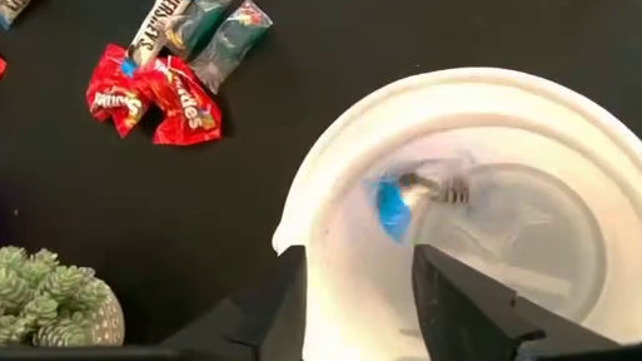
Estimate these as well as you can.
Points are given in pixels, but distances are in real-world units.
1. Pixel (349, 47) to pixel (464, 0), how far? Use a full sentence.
As the crow flies, pixel (349, 47) to pixel (464, 0) is 79mm.
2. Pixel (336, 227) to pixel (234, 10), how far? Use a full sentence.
As the crow flies, pixel (336, 227) to pixel (234, 10) is 207mm.
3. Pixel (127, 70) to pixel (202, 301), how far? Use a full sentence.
As the crow flies, pixel (127, 70) to pixel (202, 301) is 204mm.
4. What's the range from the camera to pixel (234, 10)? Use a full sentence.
Pixel (234, 10) is at a depth of 318mm.
